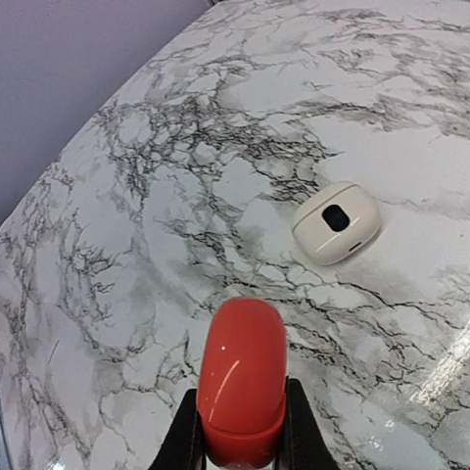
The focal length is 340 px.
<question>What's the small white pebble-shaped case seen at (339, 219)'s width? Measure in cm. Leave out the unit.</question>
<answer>5</answer>
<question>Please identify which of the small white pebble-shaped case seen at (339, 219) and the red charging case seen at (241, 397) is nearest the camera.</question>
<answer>red charging case</answer>
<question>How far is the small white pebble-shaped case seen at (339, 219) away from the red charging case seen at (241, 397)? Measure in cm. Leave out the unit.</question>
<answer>14</answer>
